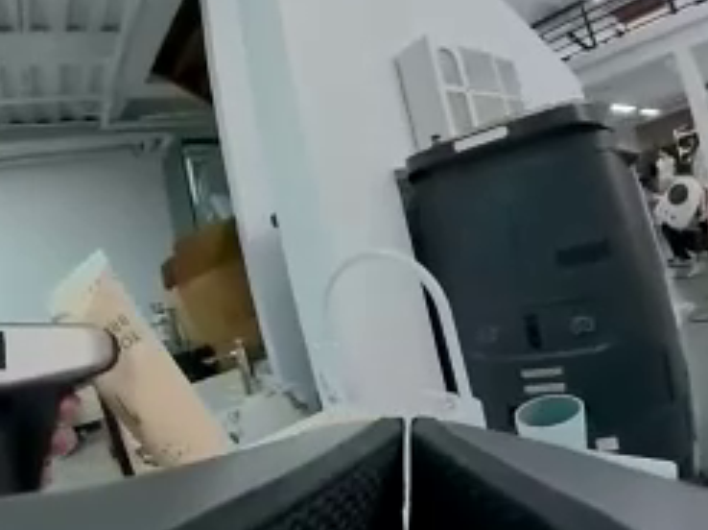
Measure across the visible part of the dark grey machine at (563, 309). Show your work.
Real span: about 50.0 cm
Edge pixels: (460, 343), (663, 277)
Span in pixels = sqrt((663 - 460)^2 + (343 - 277)^2) = 213 px
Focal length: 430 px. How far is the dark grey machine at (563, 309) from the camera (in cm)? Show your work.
Distance = focal length * real span / span in pixels = 430 * 50.0 / 213 = 100.9 cm
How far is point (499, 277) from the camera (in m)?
0.99
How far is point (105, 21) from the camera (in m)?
2.29
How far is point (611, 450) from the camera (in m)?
0.88
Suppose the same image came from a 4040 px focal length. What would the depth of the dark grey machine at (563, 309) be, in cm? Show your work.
Distance = focal length * real span / span in pixels = 4040 * 50.0 / 213 = 948.4 cm
